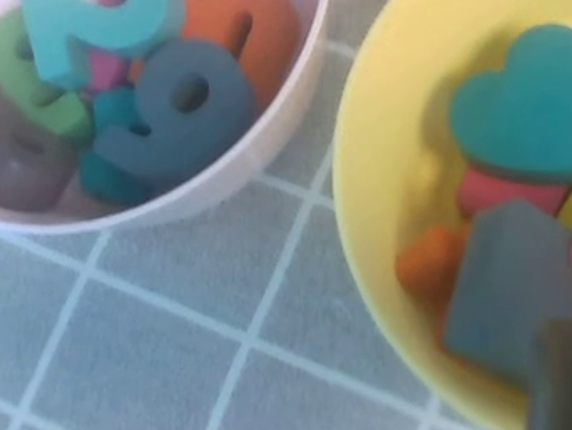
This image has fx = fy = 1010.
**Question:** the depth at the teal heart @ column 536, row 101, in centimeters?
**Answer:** 22.0 cm

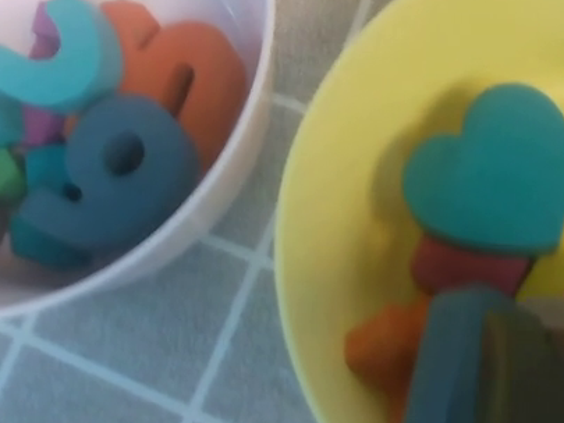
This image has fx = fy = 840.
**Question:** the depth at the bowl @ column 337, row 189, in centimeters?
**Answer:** 17.3 cm

